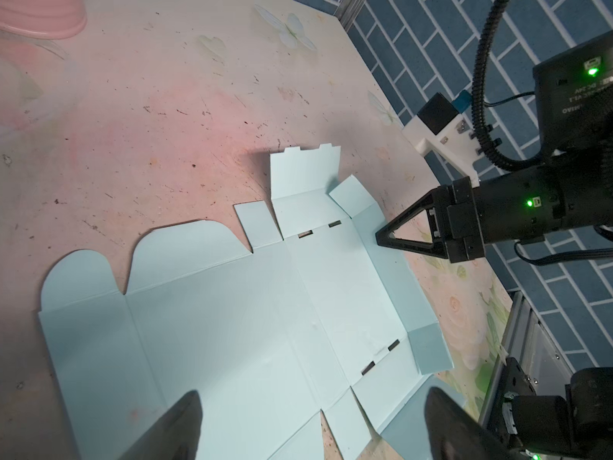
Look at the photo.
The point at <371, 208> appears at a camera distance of 33.4 cm.
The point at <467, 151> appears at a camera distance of 25.3 cm.
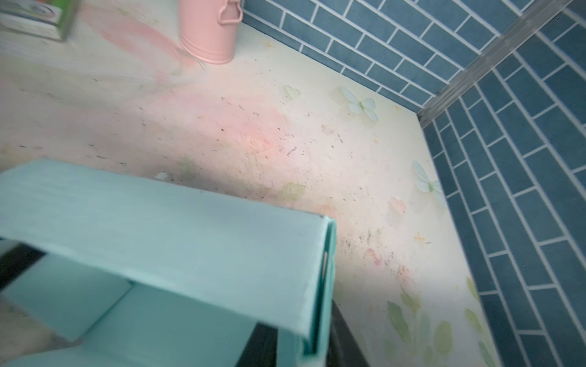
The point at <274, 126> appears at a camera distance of 36.2 cm.
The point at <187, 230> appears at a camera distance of 7.5 cm.
